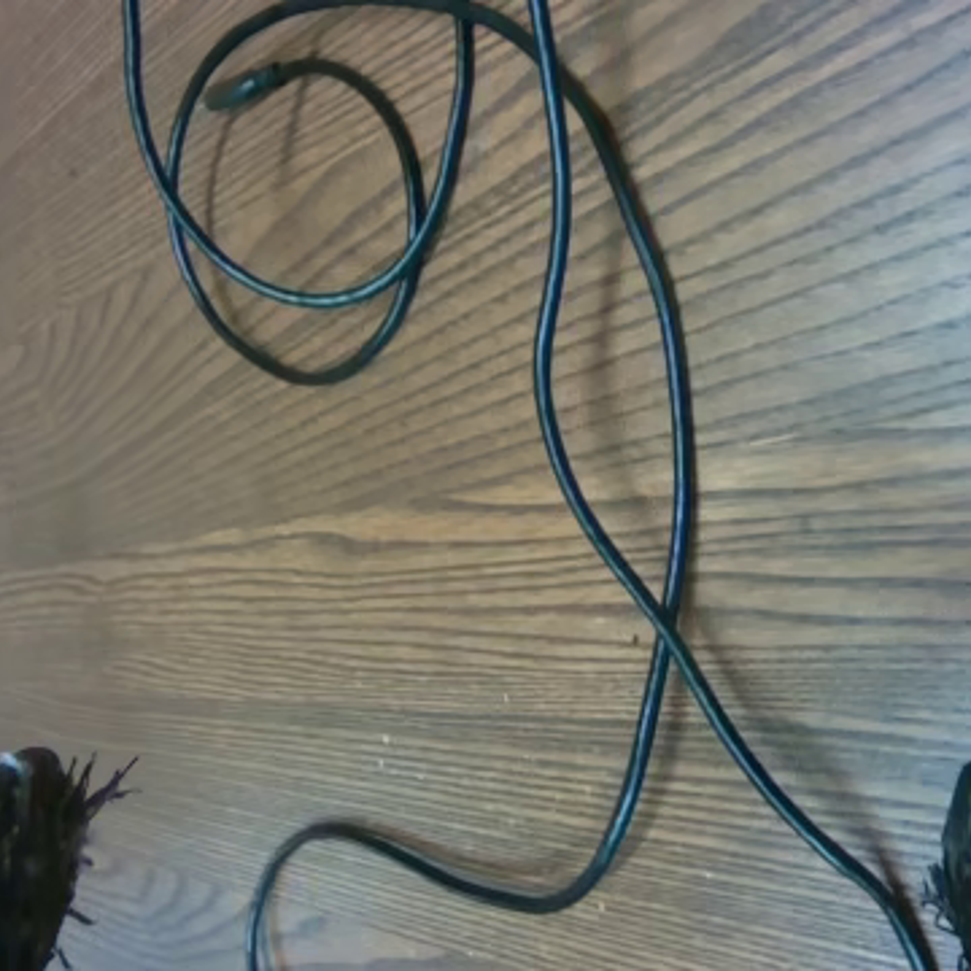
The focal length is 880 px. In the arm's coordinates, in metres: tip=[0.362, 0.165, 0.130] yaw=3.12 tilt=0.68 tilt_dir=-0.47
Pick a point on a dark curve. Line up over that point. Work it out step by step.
Dark curve: pixel (225, 95)
Going straight down, the gripper lands at: (877, 558)
Gap right in the picture: about -0.247 m
Gap up in the picture: about 0.143 m
Picture right, in the arm's axes = (cos(yaw), sin(yaw)) = (cos(3.12), sin(3.12)) = (-1.000, 0.022)
Picture up, in the arm's axes = (-sin(yaw), cos(yaw)) = (-0.022, -1.000)
Move = gap right * picture right + gap up * picture up = -0.247 * (-1.000, 0.022) + 0.143 * (-0.022, -1.000) = (0.244, -0.148) m
New position = tip + move = (0.362, 0.165) + (0.244, -0.148) = (0.606, 0.017) m
Length of the move = sqrt(0.244^2 + (-0.148)^2) = 0.285 m
Already lined up (within 0.02 m)? 0.285 >= 0.02, so no
